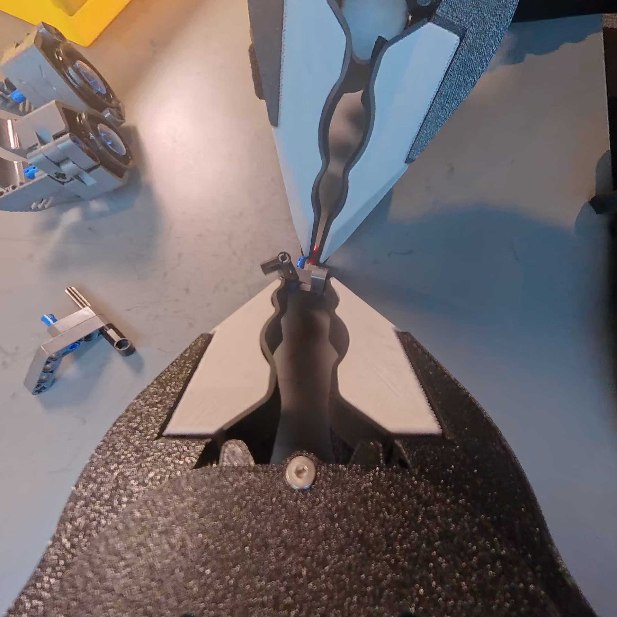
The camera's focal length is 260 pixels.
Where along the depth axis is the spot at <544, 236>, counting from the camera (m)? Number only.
0.162

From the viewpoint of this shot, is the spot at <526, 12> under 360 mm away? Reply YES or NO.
YES

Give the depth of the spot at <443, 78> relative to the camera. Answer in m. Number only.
0.098

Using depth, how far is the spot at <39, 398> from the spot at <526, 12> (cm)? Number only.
41.8

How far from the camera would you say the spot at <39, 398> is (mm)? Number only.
139

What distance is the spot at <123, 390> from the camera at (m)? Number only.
0.141

